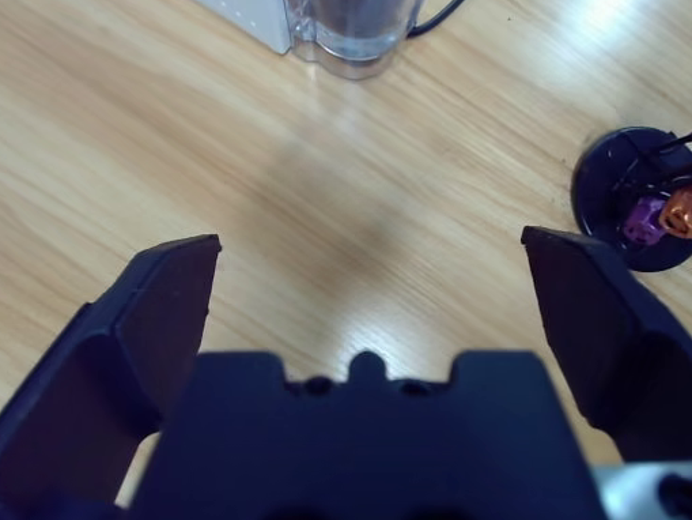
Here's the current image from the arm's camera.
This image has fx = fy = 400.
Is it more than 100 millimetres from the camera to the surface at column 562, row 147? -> Yes.
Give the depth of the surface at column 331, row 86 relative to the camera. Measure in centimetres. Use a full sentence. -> The z-distance from the camera to the surface at column 331, row 86 is 29.7 centimetres.
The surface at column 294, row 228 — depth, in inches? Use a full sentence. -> Relative to the camera, the surface at column 294, row 228 sits at a depth of 11.3 inches.
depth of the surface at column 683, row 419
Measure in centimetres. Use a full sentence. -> The distance between the lens and the surface at column 683, row 419 is 6.8 centimetres.
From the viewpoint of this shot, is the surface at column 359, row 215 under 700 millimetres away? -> Yes.
